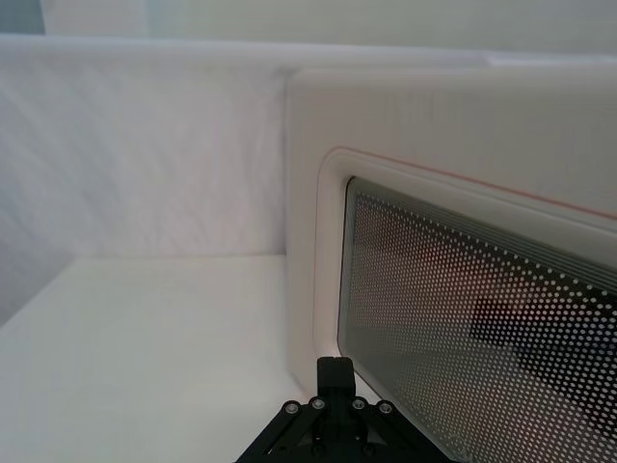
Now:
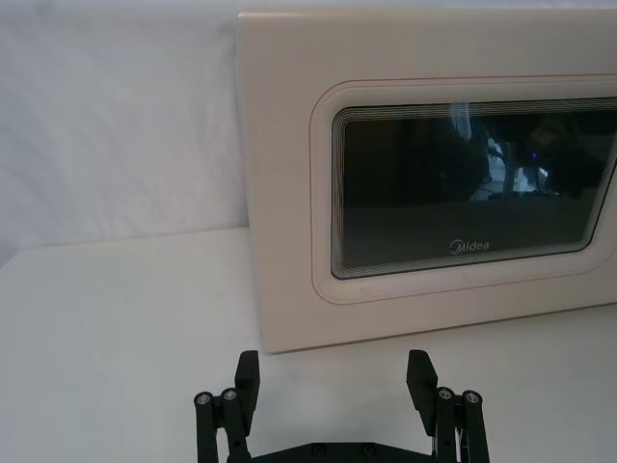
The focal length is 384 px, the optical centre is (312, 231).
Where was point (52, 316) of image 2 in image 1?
[100, 325]
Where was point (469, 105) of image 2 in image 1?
hidden
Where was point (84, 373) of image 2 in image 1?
[125, 383]
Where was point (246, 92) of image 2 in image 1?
[302, 142]
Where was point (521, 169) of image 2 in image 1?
hidden
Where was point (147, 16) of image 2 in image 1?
[212, 59]
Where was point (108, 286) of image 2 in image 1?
[151, 302]
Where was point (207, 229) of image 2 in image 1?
[246, 254]
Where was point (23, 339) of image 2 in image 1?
[74, 344]
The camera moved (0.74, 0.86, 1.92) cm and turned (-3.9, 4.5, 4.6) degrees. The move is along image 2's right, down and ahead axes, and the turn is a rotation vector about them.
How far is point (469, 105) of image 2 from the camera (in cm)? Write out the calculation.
In image 1: hidden, so can't triangulate
Estimated depth: about 24.9 cm
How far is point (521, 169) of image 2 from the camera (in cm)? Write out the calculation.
In image 1: hidden, so can't triangulate
Estimated depth: about 28.3 cm
